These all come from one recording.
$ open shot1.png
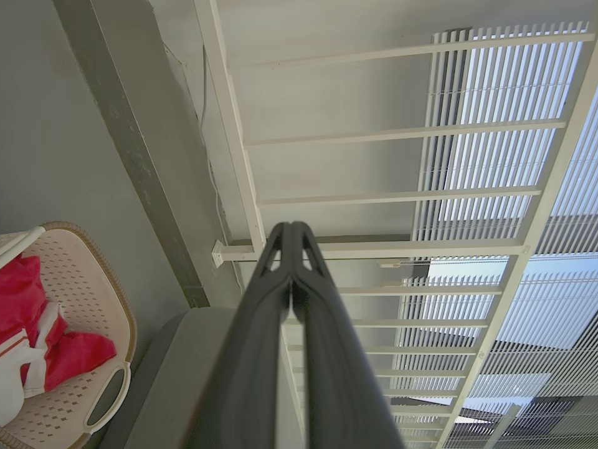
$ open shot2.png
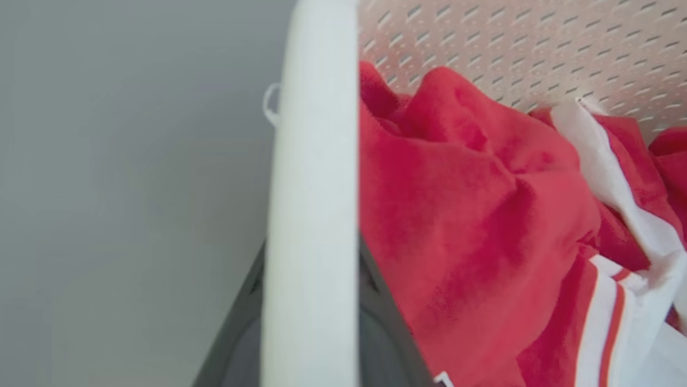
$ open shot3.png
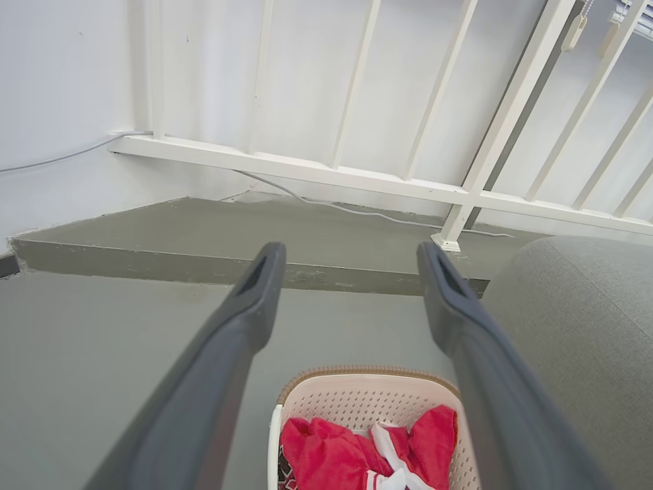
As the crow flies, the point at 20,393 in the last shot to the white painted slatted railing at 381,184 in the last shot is 78.2 cm.
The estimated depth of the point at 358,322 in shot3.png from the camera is 76.8 cm.
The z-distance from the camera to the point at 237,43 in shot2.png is 25.4 cm.
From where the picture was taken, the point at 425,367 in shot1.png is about 139.3 cm away.
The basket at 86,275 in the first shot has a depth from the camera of 46.6 cm.
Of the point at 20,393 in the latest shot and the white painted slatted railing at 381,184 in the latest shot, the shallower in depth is the point at 20,393 in the latest shot.
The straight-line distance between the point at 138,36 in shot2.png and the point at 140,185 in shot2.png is 9.3 cm.
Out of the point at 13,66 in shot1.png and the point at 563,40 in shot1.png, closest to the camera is the point at 13,66 in shot1.png.
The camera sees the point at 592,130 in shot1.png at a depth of 92.8 cm.
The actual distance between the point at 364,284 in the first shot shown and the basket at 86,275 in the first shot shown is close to 107.0 cm.
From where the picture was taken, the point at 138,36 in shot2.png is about 24.1 cm away.
